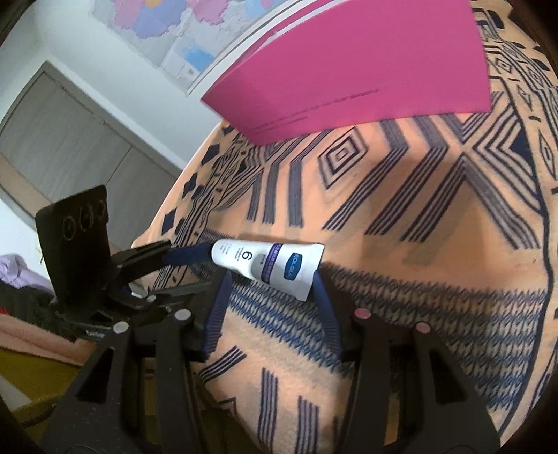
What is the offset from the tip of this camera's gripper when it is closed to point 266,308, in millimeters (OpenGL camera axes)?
(-4, -24, -9)

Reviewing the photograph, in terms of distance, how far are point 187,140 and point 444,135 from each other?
3.821 feet

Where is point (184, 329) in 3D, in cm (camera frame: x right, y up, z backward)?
(-3.2, -4.1, -6.8)

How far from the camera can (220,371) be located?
130 millimetres

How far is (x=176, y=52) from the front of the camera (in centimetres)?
47.0

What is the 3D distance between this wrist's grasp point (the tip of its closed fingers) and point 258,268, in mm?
15

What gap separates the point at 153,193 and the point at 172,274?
1.226 meters

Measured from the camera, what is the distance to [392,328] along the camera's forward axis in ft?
0.218

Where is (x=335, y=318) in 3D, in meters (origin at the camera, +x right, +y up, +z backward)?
(0.025, -0.039, -0.075)

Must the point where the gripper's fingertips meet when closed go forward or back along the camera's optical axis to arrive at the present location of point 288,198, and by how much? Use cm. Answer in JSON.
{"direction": "forward", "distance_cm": 5.7}

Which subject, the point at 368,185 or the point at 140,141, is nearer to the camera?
the point at 368,185

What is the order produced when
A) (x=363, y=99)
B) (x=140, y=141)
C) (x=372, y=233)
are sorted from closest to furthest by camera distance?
1. (x=372, y=233)
2. (x=363, y=99)
3. (x=140, y=141)

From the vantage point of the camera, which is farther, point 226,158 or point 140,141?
point 140,141

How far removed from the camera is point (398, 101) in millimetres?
129

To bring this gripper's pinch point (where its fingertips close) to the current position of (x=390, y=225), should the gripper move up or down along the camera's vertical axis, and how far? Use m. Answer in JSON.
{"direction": "up", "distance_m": 0.033}

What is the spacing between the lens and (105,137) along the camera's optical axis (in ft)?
3.321

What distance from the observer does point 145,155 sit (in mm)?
1222

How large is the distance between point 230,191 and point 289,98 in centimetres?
13.9

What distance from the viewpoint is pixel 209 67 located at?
19.81 inches

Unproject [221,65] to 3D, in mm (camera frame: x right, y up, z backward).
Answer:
(-137, 435, -481)

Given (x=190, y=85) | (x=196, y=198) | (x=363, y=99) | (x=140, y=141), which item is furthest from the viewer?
(x=140, y=141)

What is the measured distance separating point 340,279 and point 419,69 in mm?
153

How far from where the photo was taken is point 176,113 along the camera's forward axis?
82.8 cm

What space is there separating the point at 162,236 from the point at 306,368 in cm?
36.2

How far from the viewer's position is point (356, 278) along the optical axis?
0.109 meters

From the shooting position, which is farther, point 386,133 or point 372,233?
point 386,133

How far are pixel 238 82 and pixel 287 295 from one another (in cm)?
19.7
